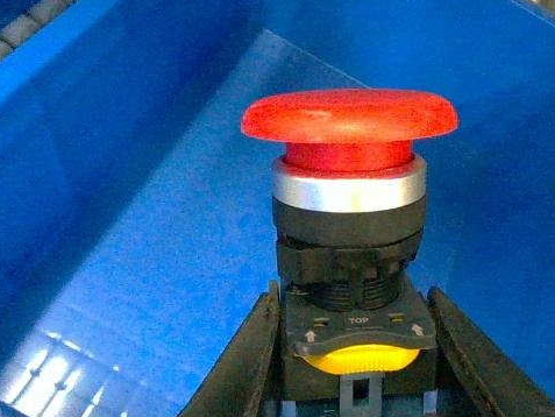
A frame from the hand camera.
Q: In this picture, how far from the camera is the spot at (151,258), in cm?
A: 36 centimeters.
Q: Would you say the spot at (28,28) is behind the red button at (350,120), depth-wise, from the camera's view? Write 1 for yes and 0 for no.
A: 1
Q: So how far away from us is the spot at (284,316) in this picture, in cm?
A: 9 centimeters.
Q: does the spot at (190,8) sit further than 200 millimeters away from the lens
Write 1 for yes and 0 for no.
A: 1
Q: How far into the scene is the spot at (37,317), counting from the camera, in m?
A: 0.32 meters.
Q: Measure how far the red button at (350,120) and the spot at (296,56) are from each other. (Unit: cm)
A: 46 centimeters.
